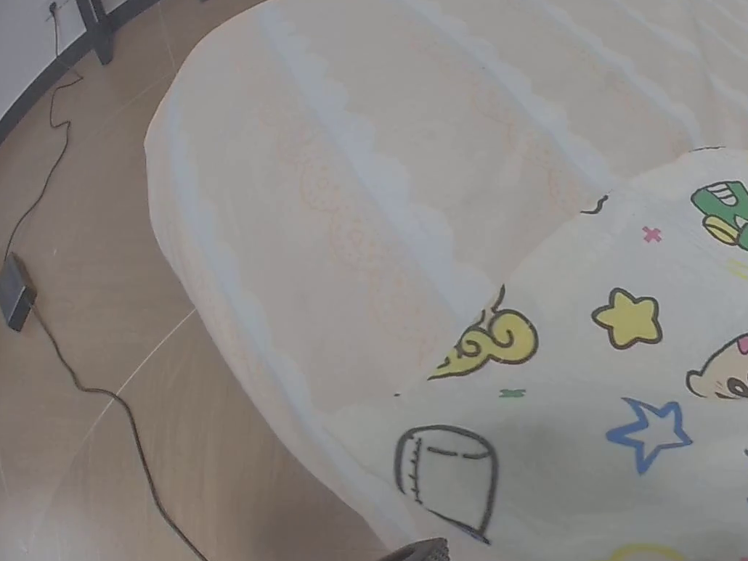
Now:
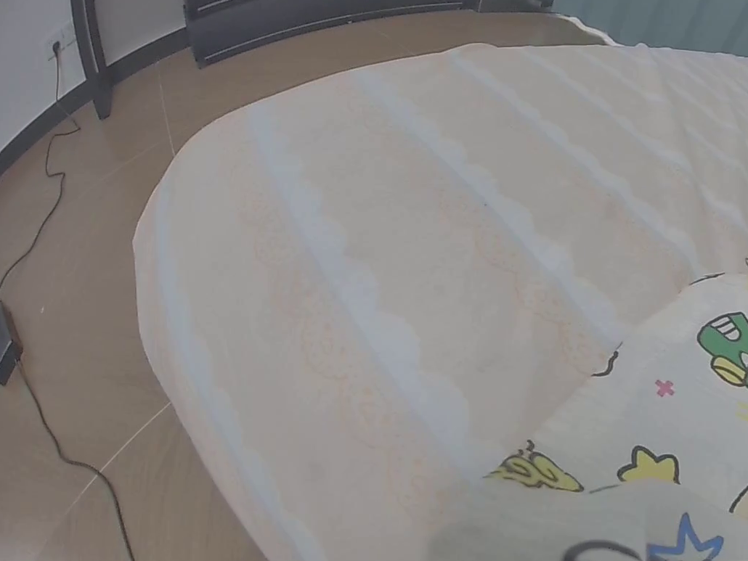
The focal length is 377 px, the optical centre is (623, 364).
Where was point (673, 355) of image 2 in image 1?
[664, 208]
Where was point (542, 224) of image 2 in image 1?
[539, 87]
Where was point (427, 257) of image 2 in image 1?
[423, 109]
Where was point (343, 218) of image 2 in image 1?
[345, 80]
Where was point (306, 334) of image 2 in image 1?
[303, 176]
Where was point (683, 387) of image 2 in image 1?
[671, 236]
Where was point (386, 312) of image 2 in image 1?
[380, 154]
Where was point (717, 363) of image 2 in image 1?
[709, 222]
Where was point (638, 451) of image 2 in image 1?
[617, 292]
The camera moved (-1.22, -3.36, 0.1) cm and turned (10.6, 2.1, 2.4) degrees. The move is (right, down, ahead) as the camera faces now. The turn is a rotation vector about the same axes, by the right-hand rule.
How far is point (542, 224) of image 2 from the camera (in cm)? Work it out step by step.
In image 1: (539, 87)
Lens distortion: too large to triangulate
Estimated depth ≈ 17.2 cm
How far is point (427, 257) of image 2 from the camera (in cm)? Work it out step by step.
In image 1: (423, 109)
Lens distortion: too large to triangulate
Estimated depth ≈ 13.8 cm
